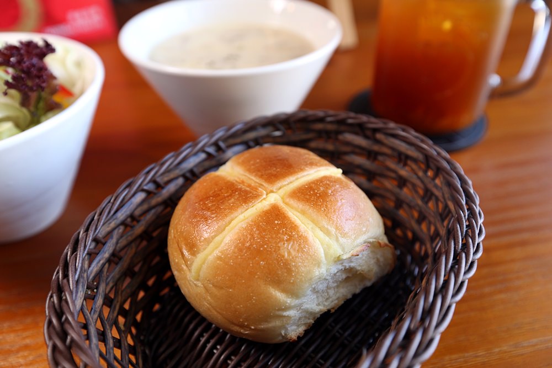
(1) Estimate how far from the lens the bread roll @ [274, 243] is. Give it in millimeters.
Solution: approx. 275 millimeters
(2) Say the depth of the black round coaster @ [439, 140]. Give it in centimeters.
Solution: approx. 39.4 centimeters
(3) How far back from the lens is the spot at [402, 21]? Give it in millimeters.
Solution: approx. 370 millimeters
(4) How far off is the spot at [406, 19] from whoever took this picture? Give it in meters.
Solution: approx. 0.367 meters
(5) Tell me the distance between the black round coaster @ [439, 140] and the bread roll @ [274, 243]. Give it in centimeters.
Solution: approx. 16.6 centimeters
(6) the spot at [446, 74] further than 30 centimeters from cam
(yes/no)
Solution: yes
